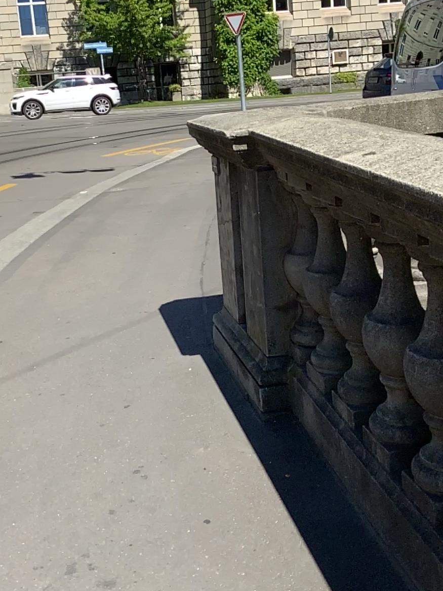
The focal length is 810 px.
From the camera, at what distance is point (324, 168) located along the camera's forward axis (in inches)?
85.3

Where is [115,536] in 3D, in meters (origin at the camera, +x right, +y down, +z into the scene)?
(-0.31, 0.69, 2.39)

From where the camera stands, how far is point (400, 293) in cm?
213

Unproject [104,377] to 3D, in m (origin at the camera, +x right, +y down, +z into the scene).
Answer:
(-0.51, 0.35, 3.51)

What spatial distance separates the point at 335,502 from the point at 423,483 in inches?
17.6

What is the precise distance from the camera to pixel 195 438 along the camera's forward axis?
2929 millimetres

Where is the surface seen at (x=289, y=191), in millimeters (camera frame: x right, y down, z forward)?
(216, -328, 2531)

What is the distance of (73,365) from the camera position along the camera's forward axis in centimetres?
364

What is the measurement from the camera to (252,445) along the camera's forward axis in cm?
284

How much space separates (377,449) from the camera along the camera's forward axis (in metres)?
2.31

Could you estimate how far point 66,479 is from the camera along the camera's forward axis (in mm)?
2706

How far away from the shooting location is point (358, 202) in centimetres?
209

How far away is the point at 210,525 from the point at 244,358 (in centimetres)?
91

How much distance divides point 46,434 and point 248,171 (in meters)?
1.22

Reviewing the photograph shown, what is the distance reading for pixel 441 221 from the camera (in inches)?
61.5
